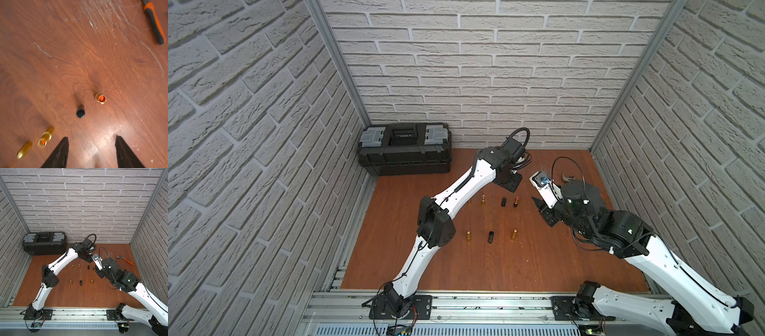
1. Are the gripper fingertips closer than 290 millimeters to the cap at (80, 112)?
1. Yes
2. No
1
